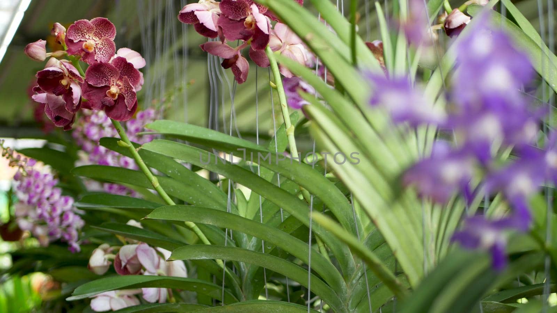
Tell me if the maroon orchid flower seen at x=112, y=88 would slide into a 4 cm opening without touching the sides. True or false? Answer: False
